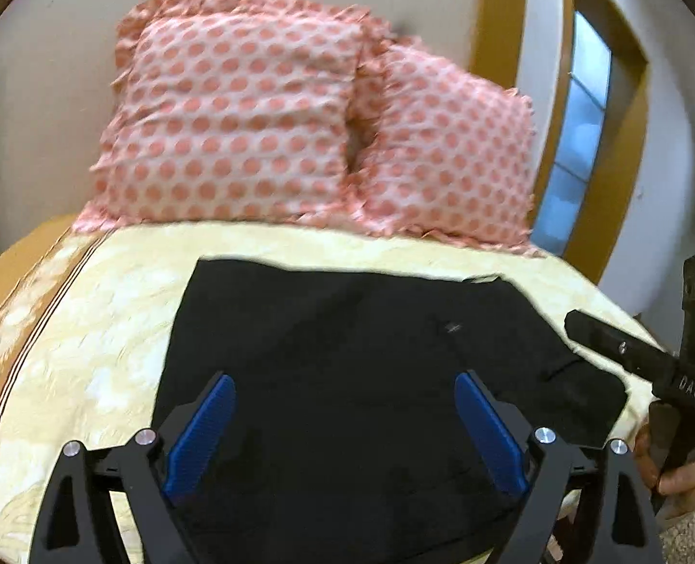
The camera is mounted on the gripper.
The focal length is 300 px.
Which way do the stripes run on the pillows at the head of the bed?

They have polka dots, not stripes.

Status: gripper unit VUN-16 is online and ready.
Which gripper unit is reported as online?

VUN-16

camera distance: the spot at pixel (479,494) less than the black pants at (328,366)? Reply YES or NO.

YES

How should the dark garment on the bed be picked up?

Pinch a loose edge of the fabric gently and lift it slowly so it doesn't snag or bunch up.

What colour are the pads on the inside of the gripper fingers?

The pads on the gripper fingers are blue.

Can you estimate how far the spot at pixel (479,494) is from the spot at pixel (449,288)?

approximately 19.5 cm

